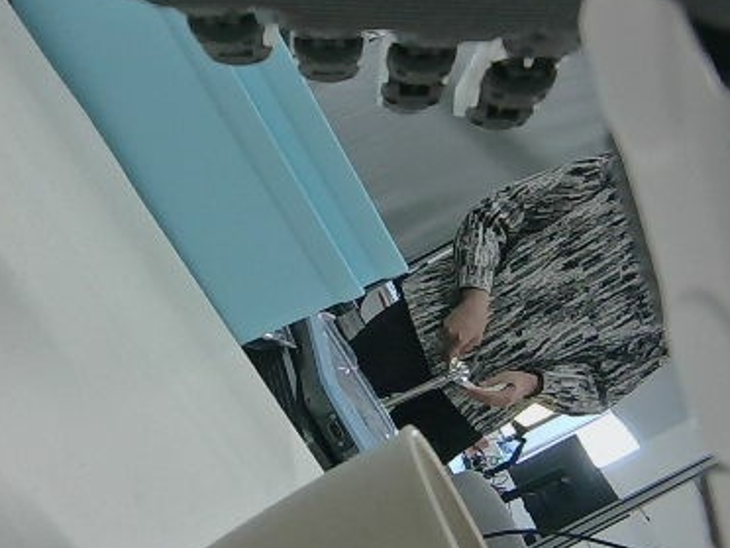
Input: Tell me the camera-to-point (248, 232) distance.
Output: Close to 56.1 centimetres.
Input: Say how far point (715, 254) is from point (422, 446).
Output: Somewhere around 14.0 centimetres.
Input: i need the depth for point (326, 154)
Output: It's roughly 55.0 centimetres from the lens.
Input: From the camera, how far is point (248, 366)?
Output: It's roughly 58.0 centimetres from the lens.
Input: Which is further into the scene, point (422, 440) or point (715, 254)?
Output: Point (422, 440) is deeper.
